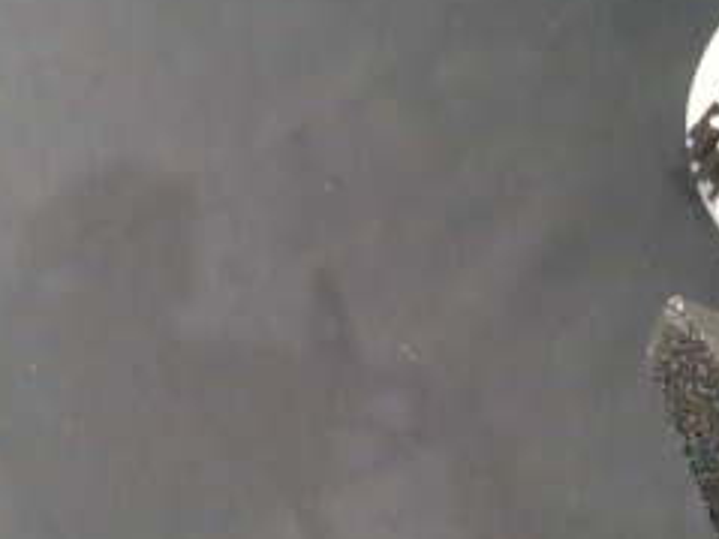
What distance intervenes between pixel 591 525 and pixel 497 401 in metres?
0.049

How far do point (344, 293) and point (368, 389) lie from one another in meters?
0.035

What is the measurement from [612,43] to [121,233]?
0.190m

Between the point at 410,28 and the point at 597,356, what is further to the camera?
the point at 410,28

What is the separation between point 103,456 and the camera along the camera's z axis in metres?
0.322

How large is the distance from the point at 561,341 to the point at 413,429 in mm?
58

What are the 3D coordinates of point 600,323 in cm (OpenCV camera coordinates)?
(7.9, 1.9, 34.4)

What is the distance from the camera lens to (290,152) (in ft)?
1.178

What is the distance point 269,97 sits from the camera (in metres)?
0.365

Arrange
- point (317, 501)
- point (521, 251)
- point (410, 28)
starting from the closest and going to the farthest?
point (317, 501)
point (521, 251)
point (410, 28)

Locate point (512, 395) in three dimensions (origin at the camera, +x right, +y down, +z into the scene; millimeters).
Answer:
(50, 43, 335)

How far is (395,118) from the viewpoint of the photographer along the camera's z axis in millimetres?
365

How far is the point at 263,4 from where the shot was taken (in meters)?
0.377

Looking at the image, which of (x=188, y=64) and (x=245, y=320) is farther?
(x=188, y=64)

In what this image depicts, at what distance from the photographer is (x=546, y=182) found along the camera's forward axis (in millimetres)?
359

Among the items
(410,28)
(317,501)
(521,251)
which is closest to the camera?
(317,501)

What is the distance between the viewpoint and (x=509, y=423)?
0.333 m

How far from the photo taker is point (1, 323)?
1.096 ft

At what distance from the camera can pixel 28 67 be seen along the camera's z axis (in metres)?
0.366

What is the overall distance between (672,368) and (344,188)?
0.767 ft

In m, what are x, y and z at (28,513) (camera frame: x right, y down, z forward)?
(-0.112, 0.083, 0.315)

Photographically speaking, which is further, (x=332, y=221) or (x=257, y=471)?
(x=332, y=221)

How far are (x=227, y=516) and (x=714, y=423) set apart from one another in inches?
8.95
